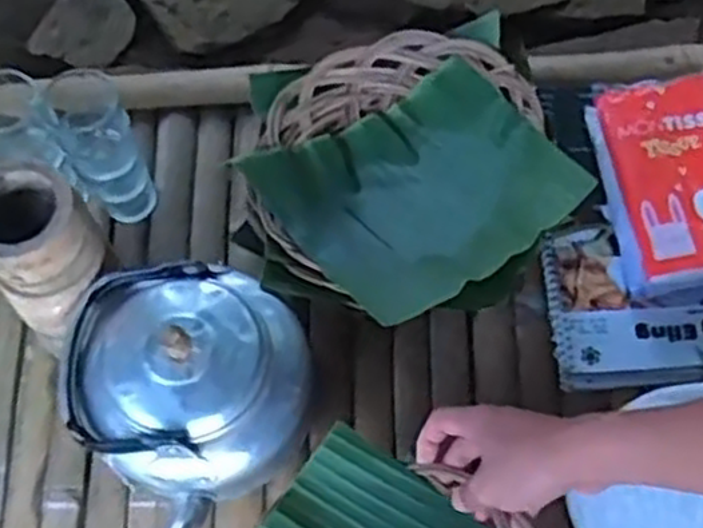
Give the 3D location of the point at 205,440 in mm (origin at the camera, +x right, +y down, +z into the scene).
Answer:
(-106, 130, 676)

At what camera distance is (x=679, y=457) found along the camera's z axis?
0.485m

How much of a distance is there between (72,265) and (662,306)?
48.9 centimetres

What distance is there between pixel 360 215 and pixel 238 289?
0.124 m

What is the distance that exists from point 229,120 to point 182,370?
13.65 inches

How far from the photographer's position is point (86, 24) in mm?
1428

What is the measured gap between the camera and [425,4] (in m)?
1.366

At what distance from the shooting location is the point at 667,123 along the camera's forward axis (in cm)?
82.3

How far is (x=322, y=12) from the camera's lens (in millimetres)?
1423

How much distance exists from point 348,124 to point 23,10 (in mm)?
911

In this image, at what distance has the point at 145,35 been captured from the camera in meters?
1.434

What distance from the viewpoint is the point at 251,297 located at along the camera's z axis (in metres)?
0.736

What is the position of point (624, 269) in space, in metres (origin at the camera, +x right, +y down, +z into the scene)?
(0.240, 0.005, 0.793)

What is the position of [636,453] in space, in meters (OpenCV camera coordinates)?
(0.160, 0.106, 0.500)

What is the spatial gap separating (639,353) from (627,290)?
0.058 meters

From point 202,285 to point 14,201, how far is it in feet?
0.491

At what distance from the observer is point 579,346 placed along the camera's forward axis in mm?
776

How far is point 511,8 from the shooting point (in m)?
1.405
